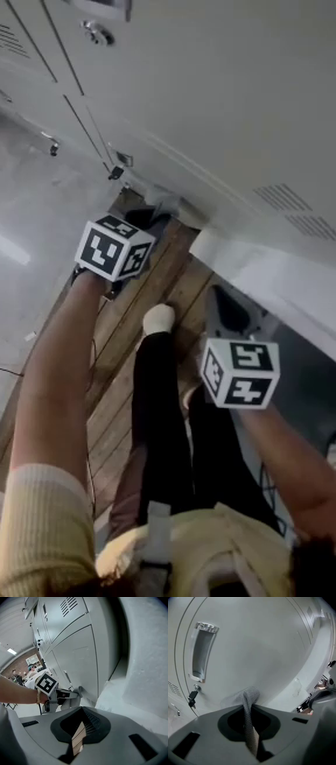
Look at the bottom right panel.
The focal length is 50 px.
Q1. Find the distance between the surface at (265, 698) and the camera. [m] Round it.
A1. approximately 0.16 m

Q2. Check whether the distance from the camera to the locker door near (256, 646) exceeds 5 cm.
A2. yes

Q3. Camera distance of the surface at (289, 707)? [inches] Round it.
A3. approximately 7 in

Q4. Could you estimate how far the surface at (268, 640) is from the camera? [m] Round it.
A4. approximately 0.06 m

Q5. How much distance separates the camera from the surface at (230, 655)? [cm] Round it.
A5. approximately 6 cm

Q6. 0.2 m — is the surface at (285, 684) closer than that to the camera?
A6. yes

